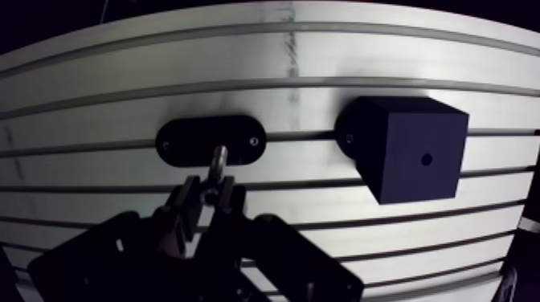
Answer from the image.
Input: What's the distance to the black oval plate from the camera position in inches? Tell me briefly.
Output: About 10.7 inches from the camera.
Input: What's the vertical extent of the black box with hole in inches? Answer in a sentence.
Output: It stands 2.8 inches high.
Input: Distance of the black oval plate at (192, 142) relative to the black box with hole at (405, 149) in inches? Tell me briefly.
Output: Looks like 7.1 inches.
